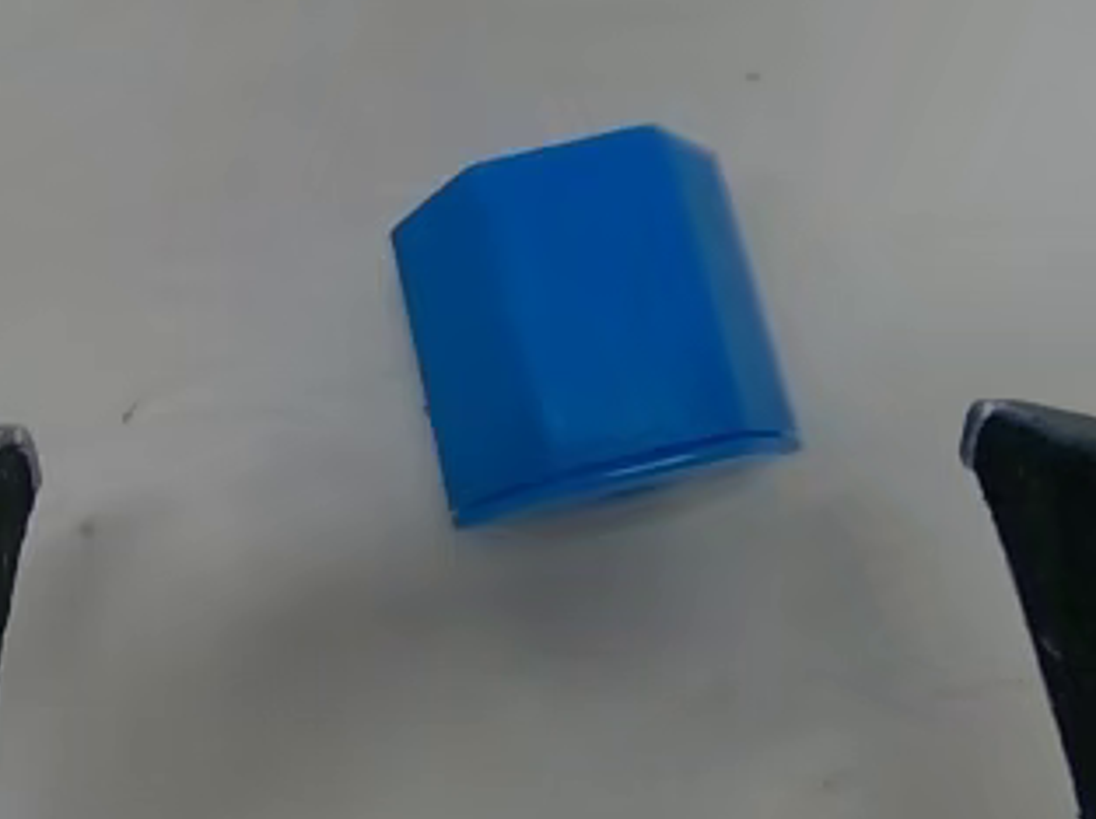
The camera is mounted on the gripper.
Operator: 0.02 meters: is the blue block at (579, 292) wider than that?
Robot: Yes.
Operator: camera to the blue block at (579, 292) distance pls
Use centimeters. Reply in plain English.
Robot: The distance from the camera to the blue block at (579, 292) is 11.5 centimeters.
